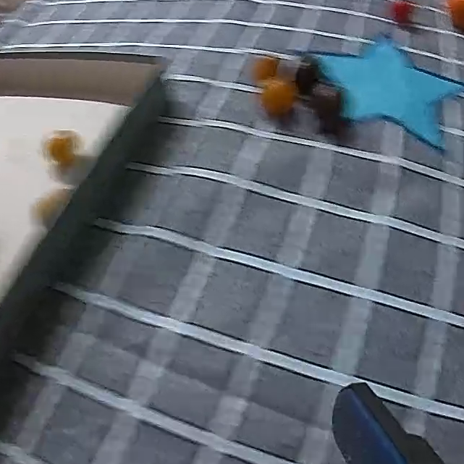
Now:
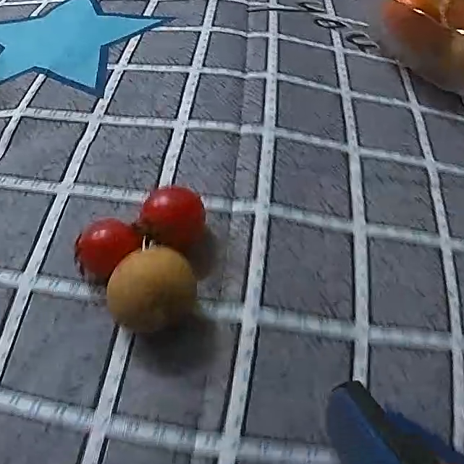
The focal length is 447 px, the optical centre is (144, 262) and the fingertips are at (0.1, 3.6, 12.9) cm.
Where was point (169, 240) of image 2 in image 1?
out of view
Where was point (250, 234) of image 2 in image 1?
out of view
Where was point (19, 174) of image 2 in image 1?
[409, 219]
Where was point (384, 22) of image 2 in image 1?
out of view
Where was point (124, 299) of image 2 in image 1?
out of view
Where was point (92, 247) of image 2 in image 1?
out of view
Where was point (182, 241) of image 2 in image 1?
out of view
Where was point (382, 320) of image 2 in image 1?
out of view
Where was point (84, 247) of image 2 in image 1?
out of view
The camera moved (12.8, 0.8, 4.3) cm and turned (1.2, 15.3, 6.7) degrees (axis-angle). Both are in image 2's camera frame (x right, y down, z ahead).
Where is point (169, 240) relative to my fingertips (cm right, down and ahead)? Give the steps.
In image 1: out of view, so can't triangulate
Depth by eye ≈ 14.4 cm
Right of the camera = (x - centre x) × depth / focal length = (169 - 144) × 14.4 / 447 = 0.8 cm
Down from the camera = (y - centre y) × depth / focal length = (240 - 262) × 14.4 / 447 = -0.7 cm
From the fingertips = (right, down, depth) - fingertips = (0.8, -0.7, 14.4) - (0.1, 3.6, 12.9) = (0.7, -4.3, 1.5) cm
Between the fingers? no
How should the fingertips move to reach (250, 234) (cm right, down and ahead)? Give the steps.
In image 1: out of view, so can't triangulate
Depth by eye ≈ 15.6 cm
Right of the camera = (x - centre x) × depth / focal length = (250 - 144) × 15.6 / 447 = 3.7 cm
Down from the camera = (y - centre y) × depth / focal length = (234 - 262) × 15.6 / 447 = -1.0 cm
From the fingertips = (right, down, depth) - fingertips = (3.7, -1.0, 15.6) - (0.1, 3.6, 12.9) = (3.6, -4.6, 2.7) cm
Between the fingers? no
